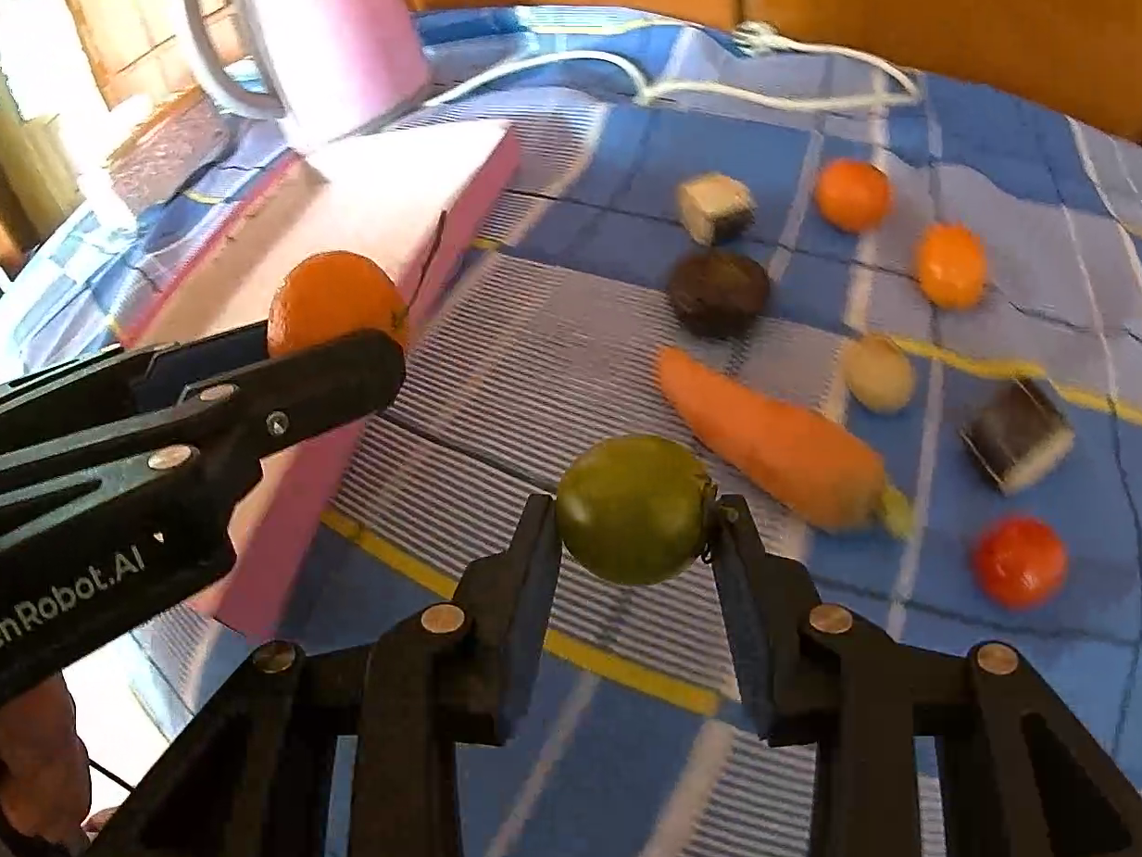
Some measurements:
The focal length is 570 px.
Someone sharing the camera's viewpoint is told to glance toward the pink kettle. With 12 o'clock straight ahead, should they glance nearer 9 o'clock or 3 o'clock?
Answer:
9 o'clock
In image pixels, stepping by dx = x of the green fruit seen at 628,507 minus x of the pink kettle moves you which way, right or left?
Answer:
right
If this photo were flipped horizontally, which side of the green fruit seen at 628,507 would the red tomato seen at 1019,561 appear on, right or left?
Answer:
left
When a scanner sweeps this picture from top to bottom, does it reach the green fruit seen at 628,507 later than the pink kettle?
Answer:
yes
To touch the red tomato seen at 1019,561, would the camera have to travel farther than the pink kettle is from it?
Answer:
no
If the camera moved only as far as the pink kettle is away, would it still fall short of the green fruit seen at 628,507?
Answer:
no
